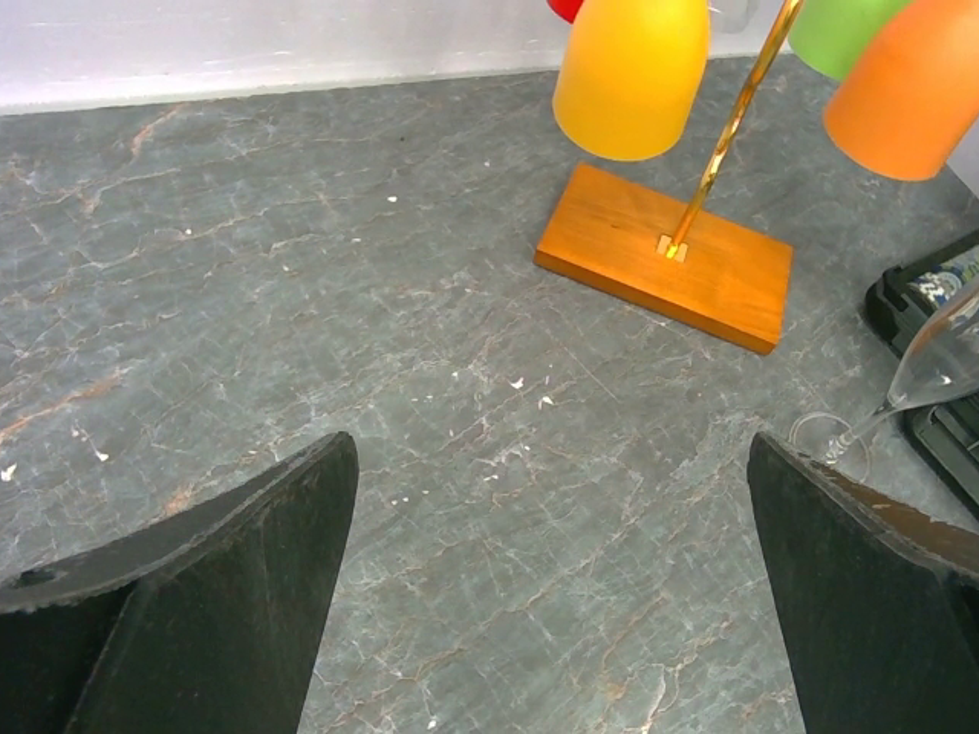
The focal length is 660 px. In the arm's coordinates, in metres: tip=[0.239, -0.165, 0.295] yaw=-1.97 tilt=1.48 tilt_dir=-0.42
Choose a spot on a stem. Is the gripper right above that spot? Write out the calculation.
Stem: pixel (840, 442)
Going straight down, the gripper lands at: (463, 672)
Gap right in the picture: about 0.283 m
Gap up in the picture: about 0.176 m
Picture right, in the arm's axes = (cos(yaw), sin(yaw)) = (cos(-1.97), sin(-1.97)) = (-0.389, -0.921)
Picture up, in the arm's axes = (-sin(yaw), cos(yaw)) = (0.921, -0.389)
Move = gap right * picture right + gap up * picture up = 0.283 * (-0.389, -0.921) + 0.176 * (0.921, -0.389) = (0.052, -0.329) m
New position = tip + move = (0.239, -0.165) + (0.052, -0.329) = (0.291, -0.494) m
Distance to move = sqrt(0.052^2 + (-0.329)^2) = 0.333 m
Lined up (within 0.02 m)? 0.333 >= 0.02, so no
